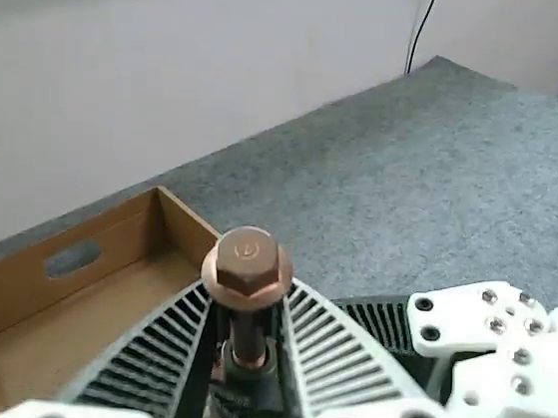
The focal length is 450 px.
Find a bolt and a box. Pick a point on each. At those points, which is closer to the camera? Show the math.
Bolt: at (249, 251), depth ≈ 10.8 cm
Box: at (26, 319), depth ≈ 35.0 cm
Compare the depths: 10.8 < 35.0
Answer: bolt
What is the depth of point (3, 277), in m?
0.34
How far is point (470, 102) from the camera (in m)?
0.61
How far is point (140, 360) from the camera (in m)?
0.09
